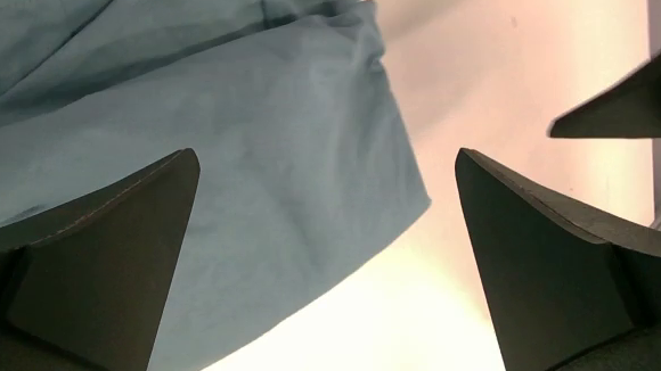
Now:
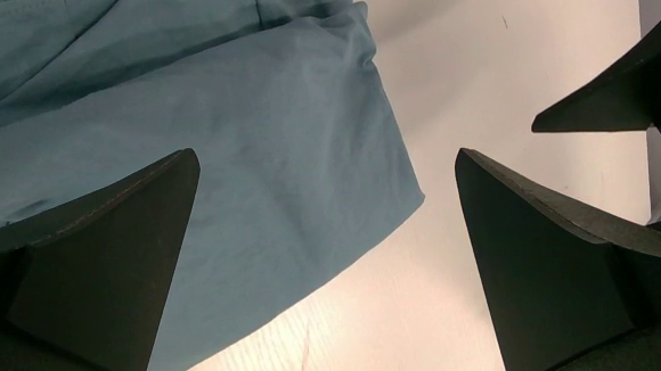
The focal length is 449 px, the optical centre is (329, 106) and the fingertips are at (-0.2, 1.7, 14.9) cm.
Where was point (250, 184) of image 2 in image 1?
[253, 190]
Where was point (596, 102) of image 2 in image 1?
[617, 109]
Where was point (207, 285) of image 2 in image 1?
[210, 292]
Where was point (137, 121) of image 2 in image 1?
[136, 125]
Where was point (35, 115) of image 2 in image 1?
[27, 118]
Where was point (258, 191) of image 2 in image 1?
[262, 197]
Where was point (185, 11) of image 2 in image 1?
[186, 9]
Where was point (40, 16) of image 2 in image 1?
[33, 13]
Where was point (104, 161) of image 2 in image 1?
[100, 166]
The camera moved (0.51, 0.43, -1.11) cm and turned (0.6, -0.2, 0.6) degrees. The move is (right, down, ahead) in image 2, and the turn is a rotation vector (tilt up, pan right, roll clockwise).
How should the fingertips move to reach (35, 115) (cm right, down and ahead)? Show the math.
In image 1: (27, 118)
Lens distortion: small
Corrected for the turn = (27, 118) rotated by (-0.6, 0.2, -0.6) degrees = (29, 126)
Shift in y = 126 - 115 = 11 px
Pixels from centre = 126 - 106 = 20 px
Depth = (focal length · move down - pixels from centre · move ahead) / shift = (449 · 0.43 - 20 · (-1.11)) / 11 = (193.07 - (-22.2)) / 11 = 215.27 / 11 = 19.6 cm
Right of the camera = (x - centre x) · depth / focal length = (35 - 329) · 19.6 / 449 = -12.8 cm
Down from the camera = (y - centre y) · depth / focal length = (115 - 106) · 19.6 / 449 = 0.4 cm
Offset = (right, down, depth) - fingertips = (-12.8, 0.4, 19.6) - (-0.2, 1.7, 14.9) = (-12.6, -1.3, 4.7) cm
Would closing now pinch that exact spot? no
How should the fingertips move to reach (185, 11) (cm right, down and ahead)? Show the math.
In image 1: (186, 9)
Lens distortion: small
Corrected for the turn = (186, 9) rotated by (-0.6, 0.2, -0.6) degrees = (187, 16)
Shift in y = 16 - 11 = 5 px, too small to triangulate
Estimated depth ≈ 24.8 cm
Right of the camera = (x - centre x) · depth / focal length = (185 - 329) · 24.8 / 449 = -8.0 cm
Down from the camera = (y - centre y) · depth / focal length = (11 - 106) · 24.8 / 449 = -5.2 cm
Offset = (right, down, depth) - fingertips = (-8.0, -5.2, 24.8) - (-0.2, 1.7, 14.9) = (-7.8, -6.9, 9.9) cm
Would closing now pinch that exact spot? no
